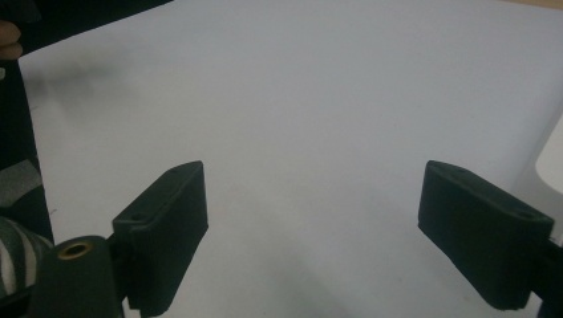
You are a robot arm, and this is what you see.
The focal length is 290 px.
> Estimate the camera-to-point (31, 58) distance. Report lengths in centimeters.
43.6
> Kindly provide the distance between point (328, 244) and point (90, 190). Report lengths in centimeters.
18.3
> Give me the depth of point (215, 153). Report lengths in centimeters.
22.9
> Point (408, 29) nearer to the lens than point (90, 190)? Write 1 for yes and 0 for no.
0
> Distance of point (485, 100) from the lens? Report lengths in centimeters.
22.6
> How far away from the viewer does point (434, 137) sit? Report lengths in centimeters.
20.7
